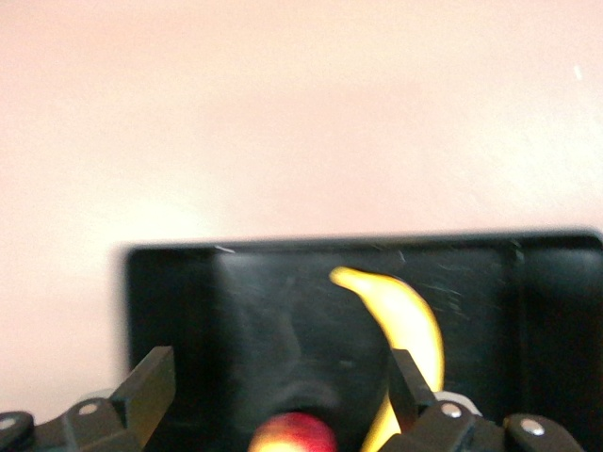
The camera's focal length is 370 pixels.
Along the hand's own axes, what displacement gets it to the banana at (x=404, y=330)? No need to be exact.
Measured from the fingertips in the gripper frame, the banana at (x=404, y=330) lies 0.09 m to the right, 0.03 m down and 0.14 m forward.
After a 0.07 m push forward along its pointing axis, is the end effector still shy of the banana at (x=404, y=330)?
yes
